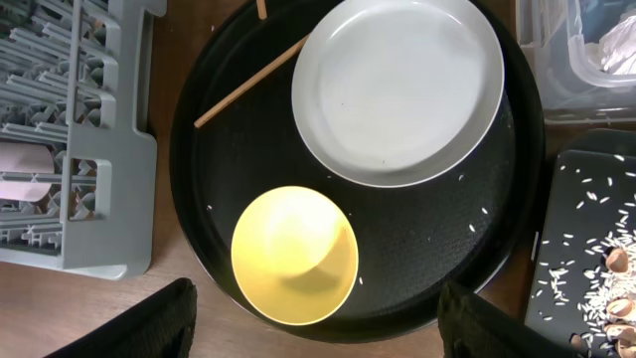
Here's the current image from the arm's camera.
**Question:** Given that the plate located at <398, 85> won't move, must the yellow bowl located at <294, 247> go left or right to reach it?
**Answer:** right

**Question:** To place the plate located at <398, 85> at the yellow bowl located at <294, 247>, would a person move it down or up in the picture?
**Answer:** down

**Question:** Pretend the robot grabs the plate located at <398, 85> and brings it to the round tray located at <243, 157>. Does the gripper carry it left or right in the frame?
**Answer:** left

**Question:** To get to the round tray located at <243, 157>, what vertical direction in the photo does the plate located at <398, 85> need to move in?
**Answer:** down

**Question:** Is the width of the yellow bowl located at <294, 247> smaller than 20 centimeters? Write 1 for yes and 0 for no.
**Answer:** 1

